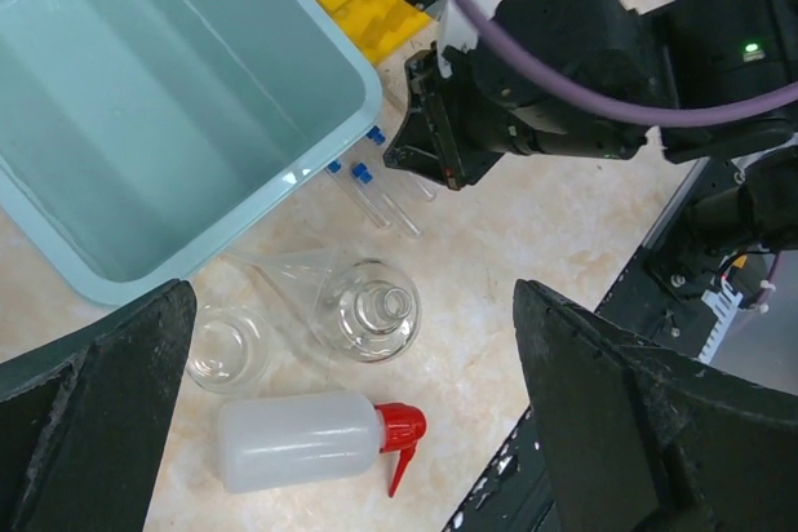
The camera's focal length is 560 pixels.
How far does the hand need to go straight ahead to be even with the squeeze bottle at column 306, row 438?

around 47 mm

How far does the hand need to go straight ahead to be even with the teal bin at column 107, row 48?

around 312 mm

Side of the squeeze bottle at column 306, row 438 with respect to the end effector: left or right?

left

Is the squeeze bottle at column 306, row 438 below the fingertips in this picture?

yes

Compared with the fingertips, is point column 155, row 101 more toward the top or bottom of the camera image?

top

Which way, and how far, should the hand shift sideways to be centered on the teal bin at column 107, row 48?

left 196 mm

